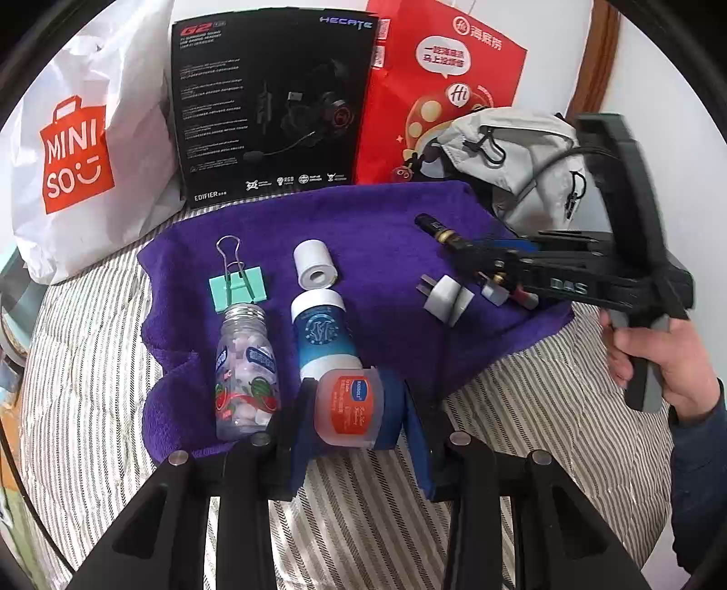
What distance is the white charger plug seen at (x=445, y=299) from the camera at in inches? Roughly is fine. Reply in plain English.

That's 8 inches.

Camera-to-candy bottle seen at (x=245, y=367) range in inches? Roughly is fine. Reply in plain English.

The depth is 5 inches.

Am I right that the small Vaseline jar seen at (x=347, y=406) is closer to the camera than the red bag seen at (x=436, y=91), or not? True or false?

True

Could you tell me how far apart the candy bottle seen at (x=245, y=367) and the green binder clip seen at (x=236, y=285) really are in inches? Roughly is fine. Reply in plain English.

The distance is about 3 inches.

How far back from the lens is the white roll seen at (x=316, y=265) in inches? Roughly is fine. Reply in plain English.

The camera is 8 inches from the white roll seen at (x=316, y=265).

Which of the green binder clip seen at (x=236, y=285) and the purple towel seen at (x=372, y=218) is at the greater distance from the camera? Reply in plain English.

My answer is the purple towel.

